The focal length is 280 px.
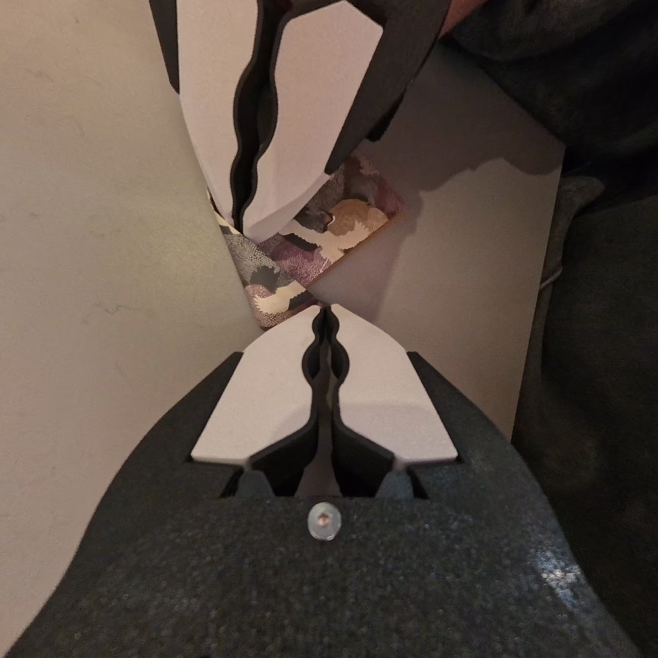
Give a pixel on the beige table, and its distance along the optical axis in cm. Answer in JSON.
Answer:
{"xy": [89, 249], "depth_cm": 12.8}

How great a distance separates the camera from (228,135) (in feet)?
0.34

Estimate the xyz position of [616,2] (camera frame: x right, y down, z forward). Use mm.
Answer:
(128, -145, 123)

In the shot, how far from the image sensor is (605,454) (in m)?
0.14

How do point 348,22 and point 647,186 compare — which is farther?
point 647,186

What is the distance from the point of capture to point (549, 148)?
185mm

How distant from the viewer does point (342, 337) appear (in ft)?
0.34

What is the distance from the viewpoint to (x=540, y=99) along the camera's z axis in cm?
17.4

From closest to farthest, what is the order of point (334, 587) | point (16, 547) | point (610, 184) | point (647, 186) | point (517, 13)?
point (334, 587) < point (16, 547) < point (517, 13) < point (647, 186) < point (610, 184)

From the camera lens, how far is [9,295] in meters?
0.12

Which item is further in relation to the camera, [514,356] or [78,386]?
[514,356]

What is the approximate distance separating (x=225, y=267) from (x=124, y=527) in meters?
0.11

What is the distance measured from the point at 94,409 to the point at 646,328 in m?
0.26

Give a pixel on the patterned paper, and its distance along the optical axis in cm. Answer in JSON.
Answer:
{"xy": [322, 245], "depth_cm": 15.0}

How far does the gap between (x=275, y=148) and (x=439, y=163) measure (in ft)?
0.38

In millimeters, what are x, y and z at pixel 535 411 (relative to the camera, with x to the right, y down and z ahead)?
(125, 50, 168)

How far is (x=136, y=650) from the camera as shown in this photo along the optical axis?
0.04 m

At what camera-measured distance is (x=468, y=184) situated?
171mm

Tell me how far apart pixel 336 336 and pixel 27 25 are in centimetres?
20.7
